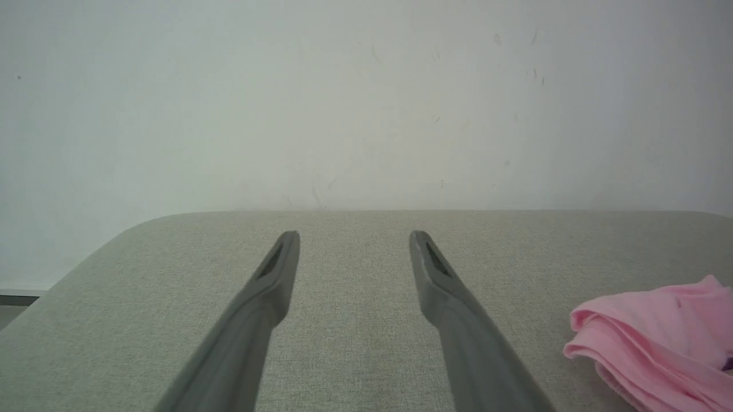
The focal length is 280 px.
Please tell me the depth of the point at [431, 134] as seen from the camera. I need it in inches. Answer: 21.3 in
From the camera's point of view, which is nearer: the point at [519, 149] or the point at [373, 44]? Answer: the point at [373, 44]
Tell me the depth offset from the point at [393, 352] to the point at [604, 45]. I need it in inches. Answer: 9.9 in
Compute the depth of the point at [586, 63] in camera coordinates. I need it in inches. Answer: 18.9 in
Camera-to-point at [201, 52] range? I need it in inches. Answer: 18.4 in
